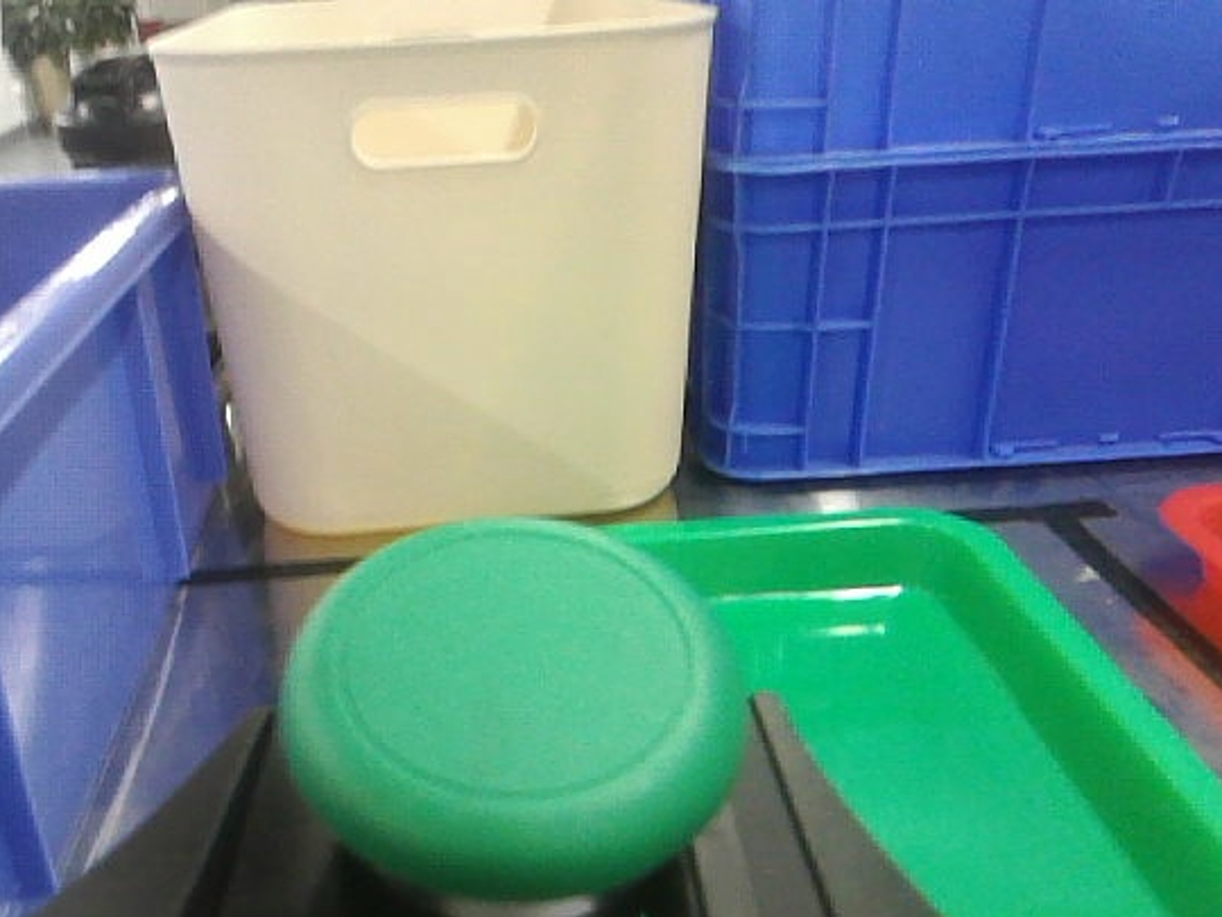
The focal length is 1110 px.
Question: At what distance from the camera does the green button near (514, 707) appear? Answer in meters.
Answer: approximately 0.083m

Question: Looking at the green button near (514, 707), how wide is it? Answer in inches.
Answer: approximately 1.4in

